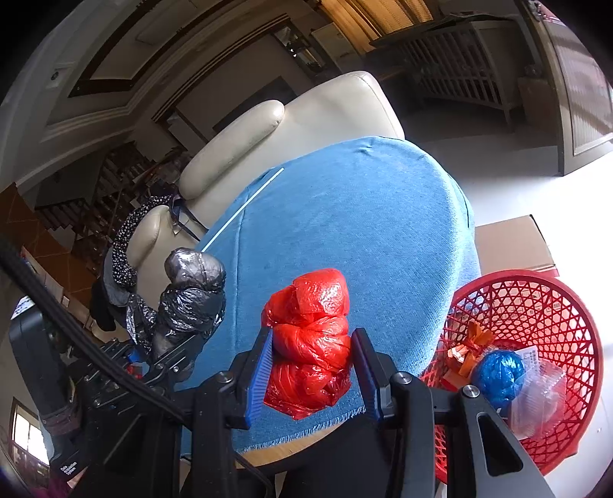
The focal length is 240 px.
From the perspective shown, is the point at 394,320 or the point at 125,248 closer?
the point at 394,320

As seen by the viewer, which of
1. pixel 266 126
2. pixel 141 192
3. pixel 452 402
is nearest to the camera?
pixel 452 402

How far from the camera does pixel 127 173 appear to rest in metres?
3.185

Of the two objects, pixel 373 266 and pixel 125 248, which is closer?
pixel 373 266

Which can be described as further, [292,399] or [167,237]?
[167,237]

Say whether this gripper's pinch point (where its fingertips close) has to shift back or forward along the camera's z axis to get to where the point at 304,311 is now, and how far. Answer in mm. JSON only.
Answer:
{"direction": "back", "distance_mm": 19}

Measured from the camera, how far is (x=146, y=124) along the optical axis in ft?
11.001

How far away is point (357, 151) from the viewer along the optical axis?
0.525 metres

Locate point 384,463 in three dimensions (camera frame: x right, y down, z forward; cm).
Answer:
(7.9, 20.8, 18.0)

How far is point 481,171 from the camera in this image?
40.49 inches

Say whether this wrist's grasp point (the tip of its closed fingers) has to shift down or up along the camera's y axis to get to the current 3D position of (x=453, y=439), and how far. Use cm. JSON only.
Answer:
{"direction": "down", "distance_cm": 1.9}

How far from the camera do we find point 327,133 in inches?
29.87

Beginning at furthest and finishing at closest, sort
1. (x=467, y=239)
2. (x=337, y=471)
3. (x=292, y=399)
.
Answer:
(x=467, y=239)
(x=337, y=471)
(x=292, y=399)

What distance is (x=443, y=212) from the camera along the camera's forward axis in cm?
25.8

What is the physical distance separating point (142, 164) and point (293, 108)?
15.605ft

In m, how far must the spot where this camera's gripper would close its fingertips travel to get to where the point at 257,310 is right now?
0.249

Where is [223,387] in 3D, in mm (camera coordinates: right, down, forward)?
(-30, 40, 69)

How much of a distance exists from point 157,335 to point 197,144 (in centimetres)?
512.6

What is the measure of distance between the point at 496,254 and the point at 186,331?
482mm

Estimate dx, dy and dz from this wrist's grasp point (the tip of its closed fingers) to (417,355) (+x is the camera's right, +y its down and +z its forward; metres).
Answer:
(0.093, 0.039, 0.056)

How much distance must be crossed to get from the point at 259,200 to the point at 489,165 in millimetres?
1332

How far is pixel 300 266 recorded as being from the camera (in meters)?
0.366

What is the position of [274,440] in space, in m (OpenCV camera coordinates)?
(-0.038, 0.182, 0.203)

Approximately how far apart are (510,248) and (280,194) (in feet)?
1.904

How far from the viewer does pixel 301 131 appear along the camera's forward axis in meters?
0.758

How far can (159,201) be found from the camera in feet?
3.300

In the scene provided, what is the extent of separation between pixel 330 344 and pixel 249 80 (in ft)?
16.628
